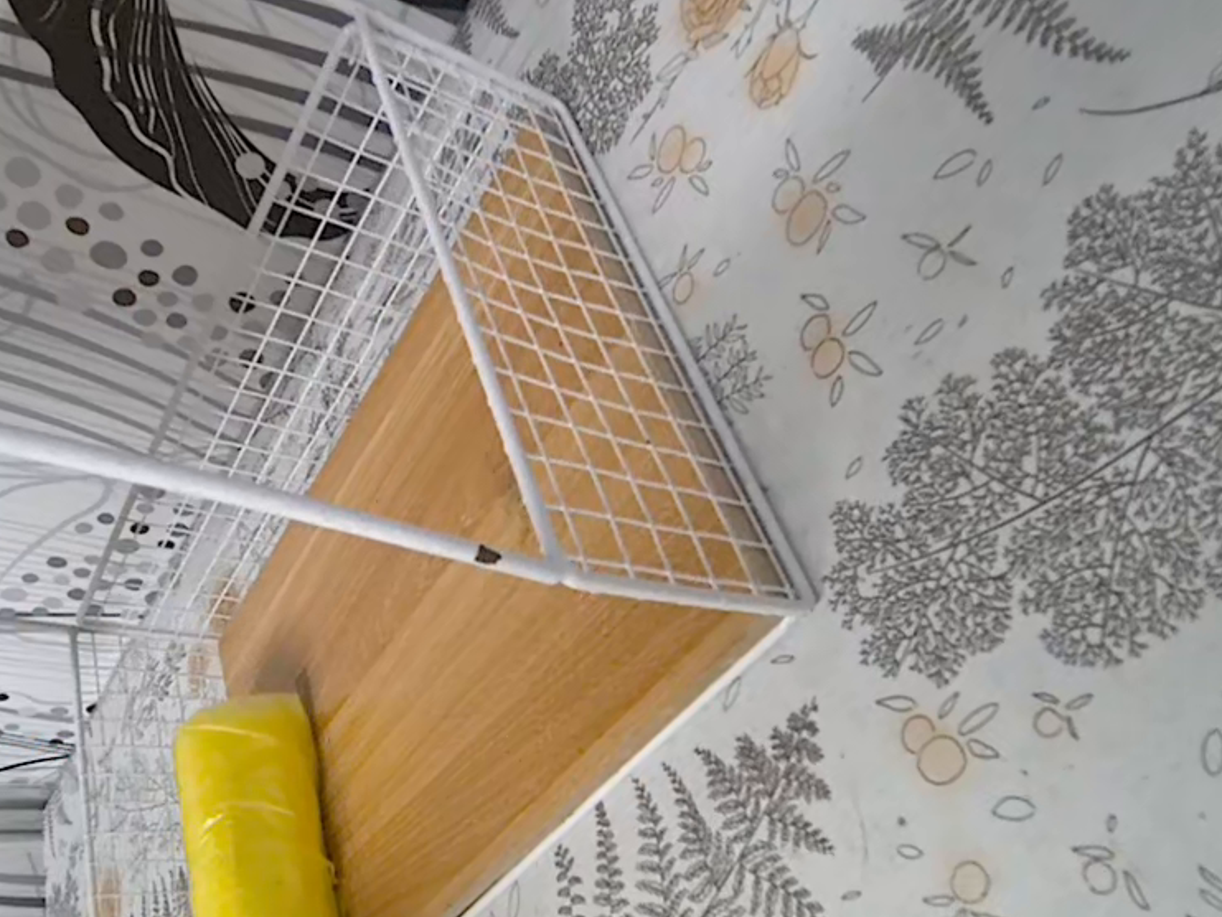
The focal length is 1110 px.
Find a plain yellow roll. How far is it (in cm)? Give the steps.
Location: (251, 800)
Endpoints: (193, 908), (333, 889)
Apparent size = sqrt((333 - 193)^2 + (908 - 889)^2) = 141 px
True size: about 5.1 cm
Depth = focal length * true size / apparent size = 1110 * 5.1 / 141 = 40.1 cm
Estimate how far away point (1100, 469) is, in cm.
21.7
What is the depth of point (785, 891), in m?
0.268
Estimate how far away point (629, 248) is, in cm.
33.2
